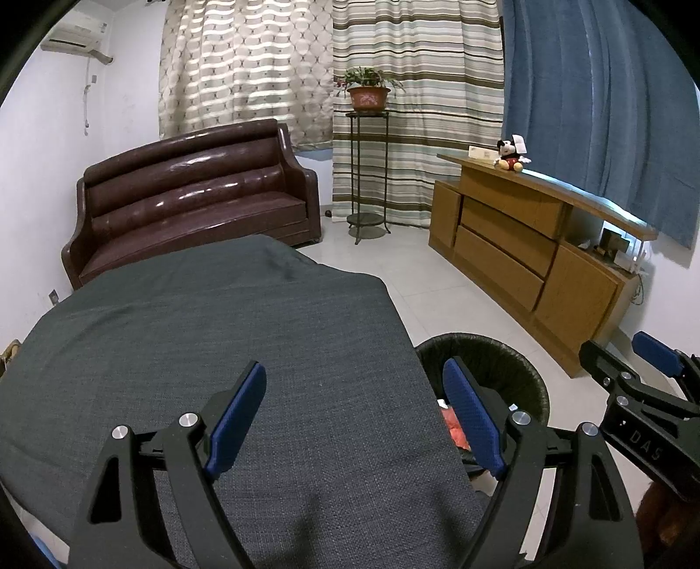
pixel <386, 214> compared to pixel <438, 137>, nearer	Pixel <438, 137>
farther one between pixel <284, 375> and pixel <373, 76>	Pixel <373, 76>
est. distance pixel <382, 229> to pixel <386, 214>	0.14 m
estimated depth of pixel <492, 168>	0.98 m
